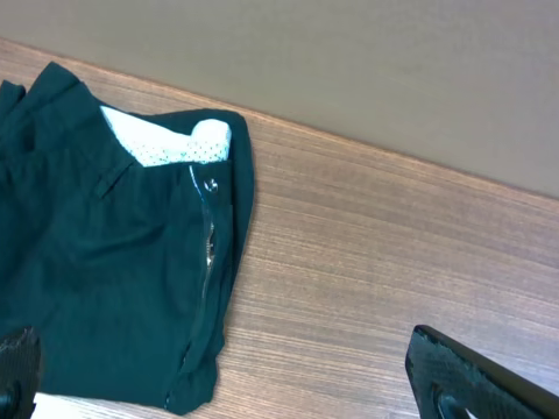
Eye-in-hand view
**Question:** How far should the hand move laterally to line up with the black garment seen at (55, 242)? Roughly is fine. Tell me briefly.
**Answer:** Best guess: 145 millimeters left.

**Question:** What distance along the pointing axis separates the jaws from the black garment? Roughly is fine. Tell me briefly.
**Answer:** 202 millimeters along the approach axis.

